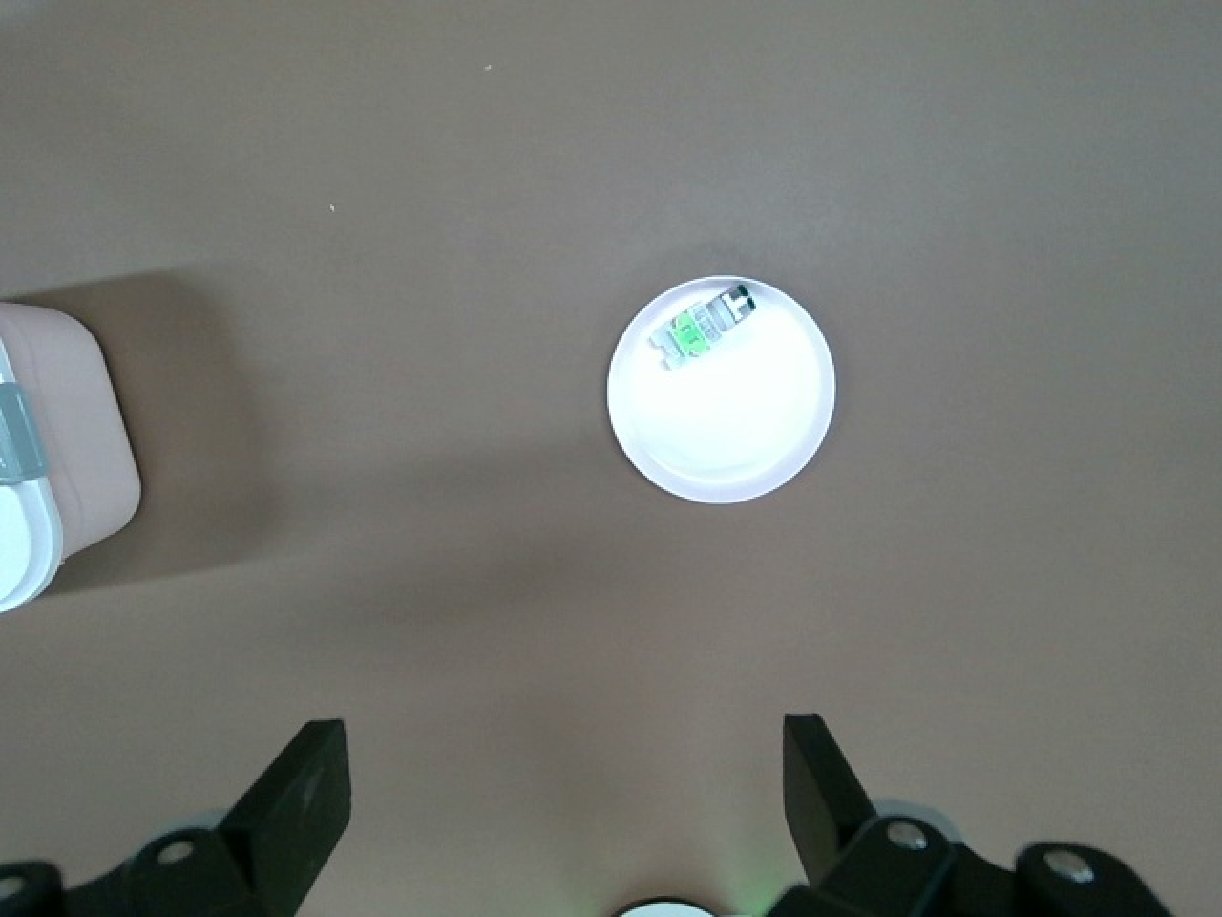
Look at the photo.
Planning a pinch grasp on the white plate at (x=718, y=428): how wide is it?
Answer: Around 18.3 cm.
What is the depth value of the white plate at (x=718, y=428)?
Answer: Around 61.8 cm.
